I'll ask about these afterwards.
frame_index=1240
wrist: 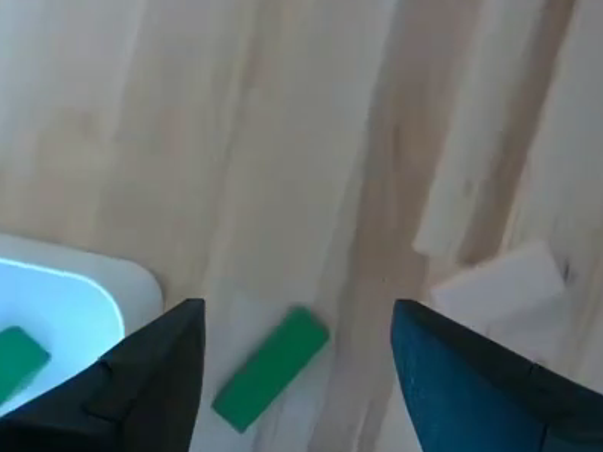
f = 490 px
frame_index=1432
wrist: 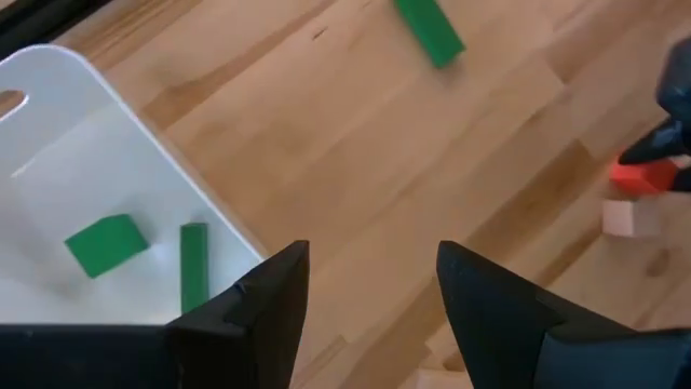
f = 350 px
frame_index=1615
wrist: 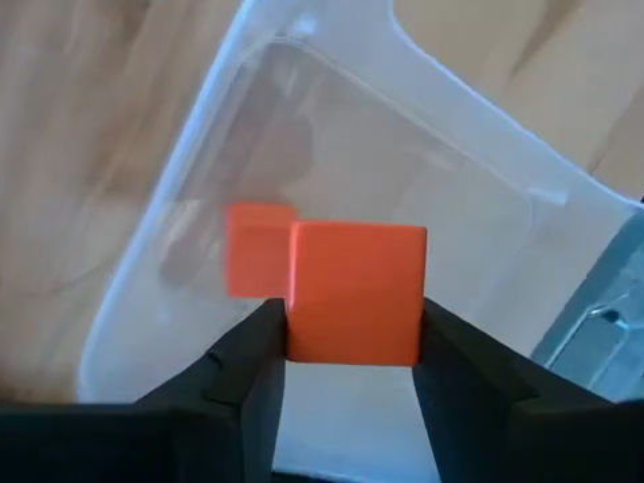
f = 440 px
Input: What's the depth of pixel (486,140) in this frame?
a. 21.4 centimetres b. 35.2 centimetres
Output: a.
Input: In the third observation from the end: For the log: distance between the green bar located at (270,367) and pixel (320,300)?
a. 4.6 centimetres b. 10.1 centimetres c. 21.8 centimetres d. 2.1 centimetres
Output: a.
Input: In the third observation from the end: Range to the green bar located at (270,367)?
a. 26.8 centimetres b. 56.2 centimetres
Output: a.
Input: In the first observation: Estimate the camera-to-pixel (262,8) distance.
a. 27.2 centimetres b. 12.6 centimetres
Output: a.
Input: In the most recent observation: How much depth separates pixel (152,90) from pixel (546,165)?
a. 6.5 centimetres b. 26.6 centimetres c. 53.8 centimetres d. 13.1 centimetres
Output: a.
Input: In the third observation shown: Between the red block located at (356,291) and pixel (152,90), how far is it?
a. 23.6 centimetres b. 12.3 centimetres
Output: b.
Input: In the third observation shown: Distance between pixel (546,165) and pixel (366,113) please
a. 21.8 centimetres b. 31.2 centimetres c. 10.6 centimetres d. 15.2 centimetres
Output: c.
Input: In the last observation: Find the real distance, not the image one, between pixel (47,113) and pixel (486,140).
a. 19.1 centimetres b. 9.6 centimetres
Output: a.
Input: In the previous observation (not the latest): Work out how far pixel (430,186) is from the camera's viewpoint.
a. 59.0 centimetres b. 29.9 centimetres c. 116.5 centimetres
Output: b.
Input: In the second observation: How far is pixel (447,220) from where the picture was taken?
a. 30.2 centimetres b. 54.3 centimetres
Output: a.
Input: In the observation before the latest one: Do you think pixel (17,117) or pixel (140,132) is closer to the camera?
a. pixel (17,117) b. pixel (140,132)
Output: a.
